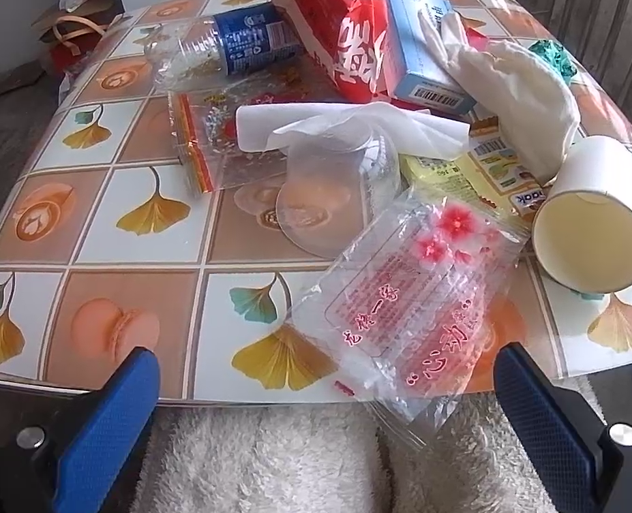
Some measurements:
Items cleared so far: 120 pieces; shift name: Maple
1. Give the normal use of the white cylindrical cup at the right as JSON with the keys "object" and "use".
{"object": "cup", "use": "holding drinks"}
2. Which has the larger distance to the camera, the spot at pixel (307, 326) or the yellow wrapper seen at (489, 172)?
yellow wrapper seen at (489, 172)
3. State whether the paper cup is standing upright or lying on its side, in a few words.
lying on its side
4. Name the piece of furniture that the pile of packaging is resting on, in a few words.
a table
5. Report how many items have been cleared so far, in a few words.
120 pieces
